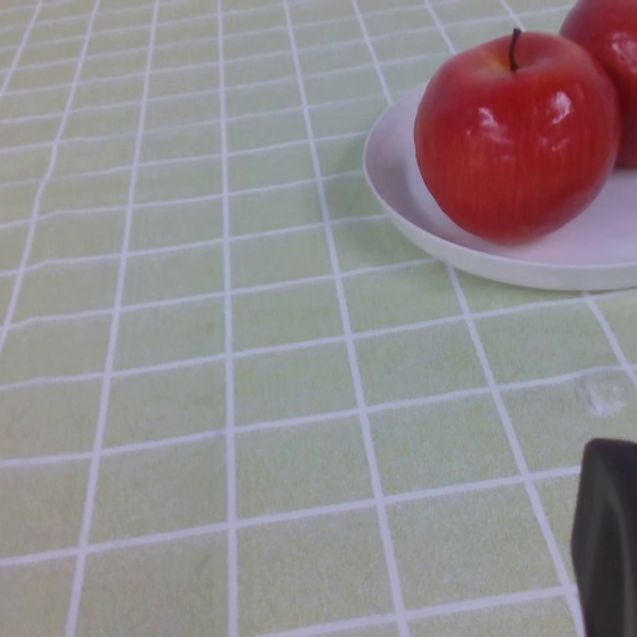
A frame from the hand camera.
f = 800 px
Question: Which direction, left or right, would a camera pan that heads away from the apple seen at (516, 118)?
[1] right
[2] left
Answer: 2

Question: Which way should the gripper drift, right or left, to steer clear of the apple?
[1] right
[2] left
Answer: 2

